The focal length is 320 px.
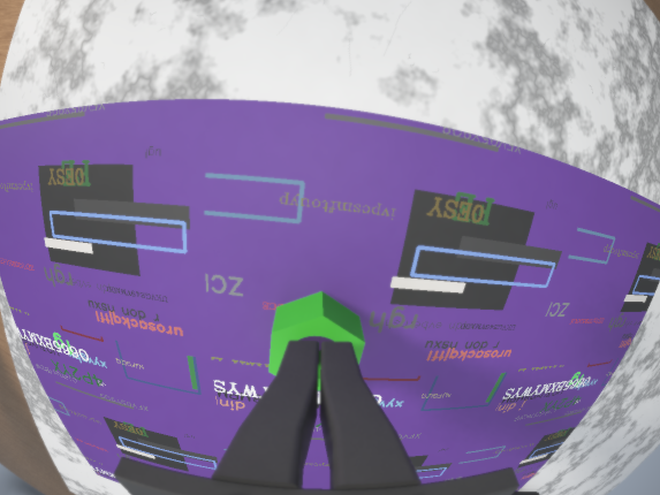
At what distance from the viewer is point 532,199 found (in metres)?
0.107

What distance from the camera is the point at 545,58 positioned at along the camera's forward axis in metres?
0.087

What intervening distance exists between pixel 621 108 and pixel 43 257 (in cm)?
27.8

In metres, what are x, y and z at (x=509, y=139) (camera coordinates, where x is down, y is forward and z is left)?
(-0.039, 0.099, -0.066)

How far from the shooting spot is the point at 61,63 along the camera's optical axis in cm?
7.9

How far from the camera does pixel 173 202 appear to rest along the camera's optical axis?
0.102 metres

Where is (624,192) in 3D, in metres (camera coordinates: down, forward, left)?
(-0.027, 0.107, -0.145)

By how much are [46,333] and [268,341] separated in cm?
13.2

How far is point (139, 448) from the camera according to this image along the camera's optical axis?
0.514ft

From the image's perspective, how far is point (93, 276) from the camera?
4.37 inches

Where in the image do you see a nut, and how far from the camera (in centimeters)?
(313,321), 10.2 centimeters

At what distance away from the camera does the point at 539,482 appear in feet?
0.695

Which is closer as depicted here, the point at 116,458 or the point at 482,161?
the point at 482,161

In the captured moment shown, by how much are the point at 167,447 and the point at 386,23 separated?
242 millimetres

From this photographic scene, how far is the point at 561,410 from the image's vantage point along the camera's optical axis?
0.161m

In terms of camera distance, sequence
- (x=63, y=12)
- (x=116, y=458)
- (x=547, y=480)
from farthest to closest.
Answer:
(x=547, y=480) → (x=116, y=458) → (x=63, y=12)

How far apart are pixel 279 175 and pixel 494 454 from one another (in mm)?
227

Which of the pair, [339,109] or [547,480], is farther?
[547,480]
